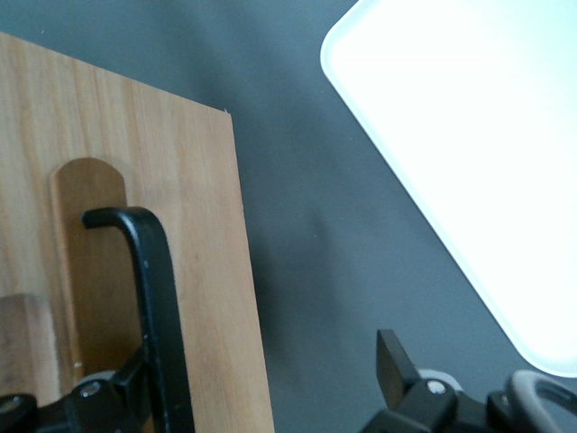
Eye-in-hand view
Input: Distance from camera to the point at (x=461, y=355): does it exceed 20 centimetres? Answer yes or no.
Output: yes
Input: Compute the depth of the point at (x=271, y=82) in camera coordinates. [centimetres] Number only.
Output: 39.9
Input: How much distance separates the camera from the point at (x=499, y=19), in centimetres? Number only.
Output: 29.3
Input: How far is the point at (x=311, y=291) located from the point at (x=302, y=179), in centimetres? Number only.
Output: 12.8
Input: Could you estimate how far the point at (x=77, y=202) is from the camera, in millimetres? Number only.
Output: 137
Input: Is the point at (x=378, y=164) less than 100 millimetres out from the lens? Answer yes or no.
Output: no
